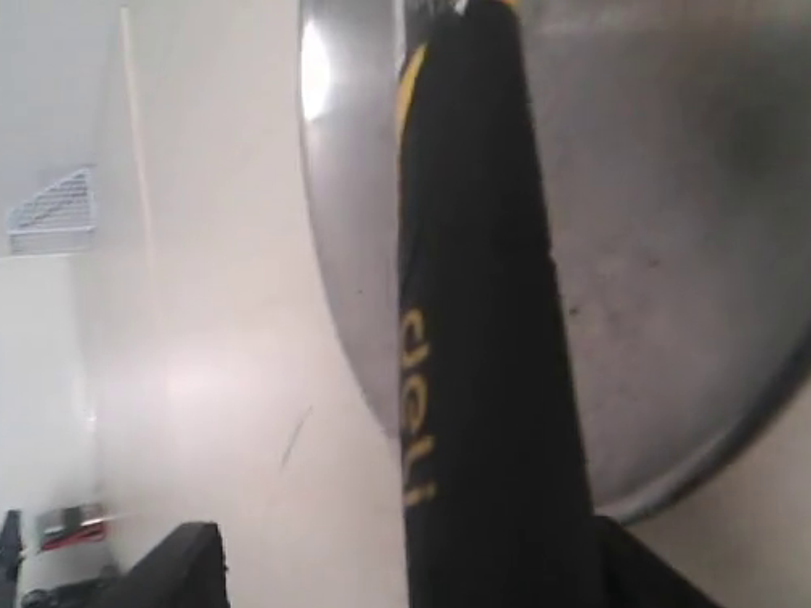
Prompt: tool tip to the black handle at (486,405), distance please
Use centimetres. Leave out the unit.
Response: 4.3

